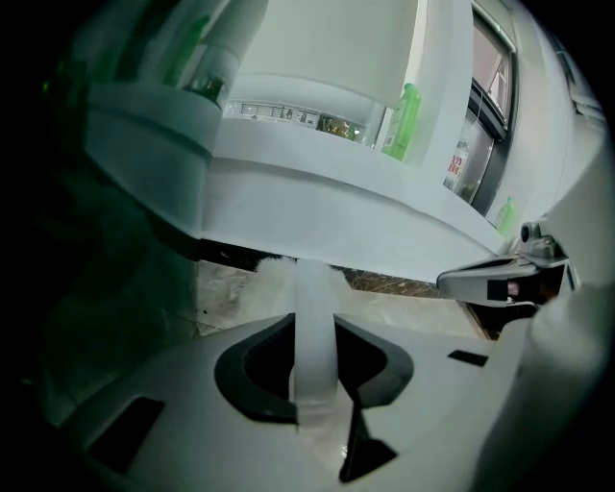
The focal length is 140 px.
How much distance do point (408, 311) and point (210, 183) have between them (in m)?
0.79

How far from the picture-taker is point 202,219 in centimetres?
38.1

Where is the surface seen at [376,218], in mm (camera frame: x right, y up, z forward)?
(186, 71, 374)

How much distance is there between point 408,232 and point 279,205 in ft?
1.27

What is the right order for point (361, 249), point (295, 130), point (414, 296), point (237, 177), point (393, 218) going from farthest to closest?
point (414, 296)
point (361, 249)
point (393, 218)
point (237, 177)
point (295, 130)

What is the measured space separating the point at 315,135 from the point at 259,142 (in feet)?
0.40

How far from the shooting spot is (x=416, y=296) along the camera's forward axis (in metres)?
0.53

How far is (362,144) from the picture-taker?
0.27 meters

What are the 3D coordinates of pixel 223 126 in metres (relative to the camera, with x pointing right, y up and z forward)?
(-0.190, 0.266, 0.244)

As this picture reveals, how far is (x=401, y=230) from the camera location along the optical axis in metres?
0.39

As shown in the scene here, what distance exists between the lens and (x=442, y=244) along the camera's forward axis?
0.41 metres

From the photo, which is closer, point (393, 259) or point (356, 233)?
point (356, 233)

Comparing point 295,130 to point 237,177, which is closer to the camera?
point 295,130

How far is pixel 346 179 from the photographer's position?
0.31m

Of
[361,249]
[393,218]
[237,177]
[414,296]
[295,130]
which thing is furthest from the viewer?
[414,296]

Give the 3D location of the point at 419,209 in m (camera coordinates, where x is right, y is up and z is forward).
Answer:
(0.308, 0.096, 0.339)

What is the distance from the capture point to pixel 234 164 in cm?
30.8

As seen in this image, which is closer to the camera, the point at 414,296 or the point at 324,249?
the point at 324,249

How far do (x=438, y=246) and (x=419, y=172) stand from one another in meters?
0.29

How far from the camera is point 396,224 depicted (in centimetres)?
37.8

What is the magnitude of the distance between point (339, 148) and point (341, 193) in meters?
0.11

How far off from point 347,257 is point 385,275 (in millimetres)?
170

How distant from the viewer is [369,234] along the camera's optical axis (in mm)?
399
